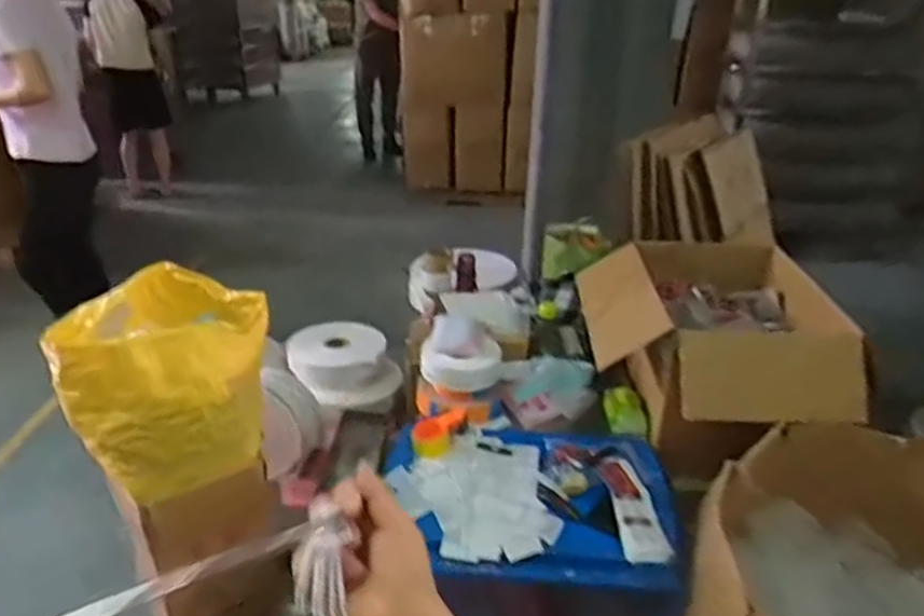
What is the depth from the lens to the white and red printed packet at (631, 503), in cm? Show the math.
Edge pixels: (607, 456), (653, 563)
Actual size across the line of sight ≈ 25.3 cm
Apparent size = √((653 - 607)² + (563 - 456)²) = 116 px
Focal length ≈ 720 px
Distance = focal length · actual size / apparent size = 720 · 25.3 / 116 = 157.0 cm
